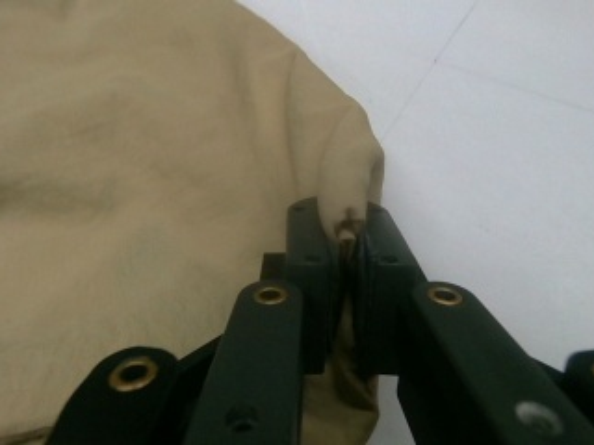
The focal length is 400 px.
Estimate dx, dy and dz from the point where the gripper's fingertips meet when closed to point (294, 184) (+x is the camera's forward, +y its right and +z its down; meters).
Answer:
(0.009, -0.011, -0.018)

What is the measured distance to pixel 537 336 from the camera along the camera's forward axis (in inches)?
4.28

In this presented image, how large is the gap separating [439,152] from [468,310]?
94 mm

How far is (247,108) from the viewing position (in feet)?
0.492

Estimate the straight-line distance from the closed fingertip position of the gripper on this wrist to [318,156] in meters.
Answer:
0.026

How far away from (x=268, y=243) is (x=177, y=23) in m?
0.127

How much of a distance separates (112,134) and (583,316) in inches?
6.20

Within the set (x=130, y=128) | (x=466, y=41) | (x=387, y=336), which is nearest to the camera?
(x=387, y=336)

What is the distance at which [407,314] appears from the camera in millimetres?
69

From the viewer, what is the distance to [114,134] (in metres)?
0.139

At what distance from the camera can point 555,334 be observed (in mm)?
109

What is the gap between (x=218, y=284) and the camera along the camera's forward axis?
0.099 m

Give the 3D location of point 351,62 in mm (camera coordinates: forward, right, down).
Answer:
(178, 24, -71)

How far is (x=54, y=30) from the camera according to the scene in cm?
18.3

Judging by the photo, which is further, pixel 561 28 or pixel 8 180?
pixel 561 28

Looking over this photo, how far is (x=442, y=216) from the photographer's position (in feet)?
0.430

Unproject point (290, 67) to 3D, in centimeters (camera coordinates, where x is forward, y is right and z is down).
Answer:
(15.7, -0.2, -6.1)

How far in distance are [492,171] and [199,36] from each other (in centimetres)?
13.2

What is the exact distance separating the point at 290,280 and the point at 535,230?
0.093 meters

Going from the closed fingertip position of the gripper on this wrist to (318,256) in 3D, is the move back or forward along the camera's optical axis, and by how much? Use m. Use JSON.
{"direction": "back", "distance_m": 0.034}

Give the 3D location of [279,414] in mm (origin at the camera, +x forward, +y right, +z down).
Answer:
(47, -2, 22)

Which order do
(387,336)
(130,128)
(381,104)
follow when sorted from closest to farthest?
(387,336), (130,128), (381,104)

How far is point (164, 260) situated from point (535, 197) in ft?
0.395

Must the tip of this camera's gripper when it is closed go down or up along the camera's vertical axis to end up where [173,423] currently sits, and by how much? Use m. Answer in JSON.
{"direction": "down", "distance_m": 0.021}

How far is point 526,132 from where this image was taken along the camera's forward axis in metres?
0.152

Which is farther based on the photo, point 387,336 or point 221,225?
point 221,225

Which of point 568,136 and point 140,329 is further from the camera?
point 568,136
